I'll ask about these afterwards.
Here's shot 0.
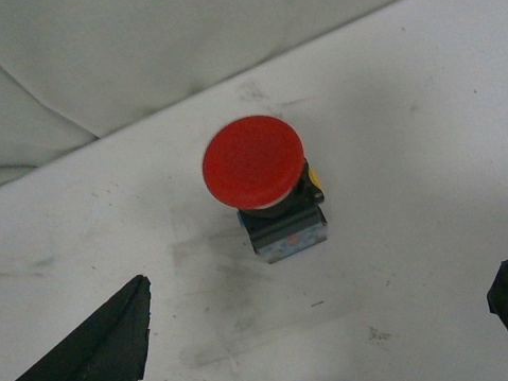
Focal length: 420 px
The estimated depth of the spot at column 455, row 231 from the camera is 19.8 centimeters.
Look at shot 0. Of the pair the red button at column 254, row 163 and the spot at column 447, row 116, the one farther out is the spot at column 447, row 116.
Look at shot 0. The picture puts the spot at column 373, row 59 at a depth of 25.1 centimeters.
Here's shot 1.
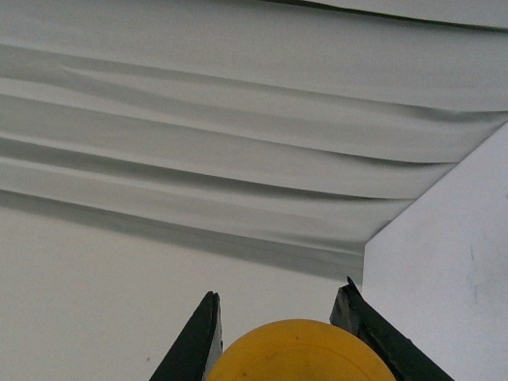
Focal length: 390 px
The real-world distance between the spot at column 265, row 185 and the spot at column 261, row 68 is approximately 28.5 centimeters.
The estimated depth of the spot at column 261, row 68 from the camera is 38.6 centimeters.
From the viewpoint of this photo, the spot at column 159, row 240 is 83.2 centimeters away.
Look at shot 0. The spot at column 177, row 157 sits 25.5 centimeters from the camera.
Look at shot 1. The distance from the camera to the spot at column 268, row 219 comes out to 77.0 centimeters.
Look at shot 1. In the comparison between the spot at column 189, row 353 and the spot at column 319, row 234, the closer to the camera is the spot at column 189, row 353.
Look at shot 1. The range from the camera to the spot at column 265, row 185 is 64.8 centimeters.
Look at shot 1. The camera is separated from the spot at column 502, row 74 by 38.7 centimeters.
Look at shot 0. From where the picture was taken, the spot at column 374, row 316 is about 19.2 centimeters away.
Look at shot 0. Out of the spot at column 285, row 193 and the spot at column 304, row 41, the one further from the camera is the spot at column 304, row 41.
